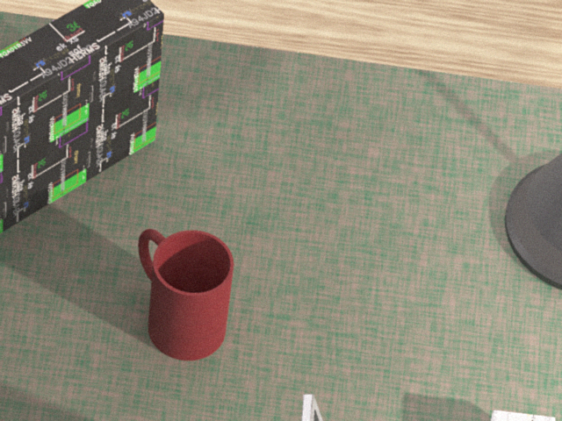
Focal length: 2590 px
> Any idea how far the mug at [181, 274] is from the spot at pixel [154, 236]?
0.05m
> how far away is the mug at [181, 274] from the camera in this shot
2.31m
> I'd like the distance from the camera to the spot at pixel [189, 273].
2.31m
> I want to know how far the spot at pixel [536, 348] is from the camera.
2.34m
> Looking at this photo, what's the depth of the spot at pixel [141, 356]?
2.30m
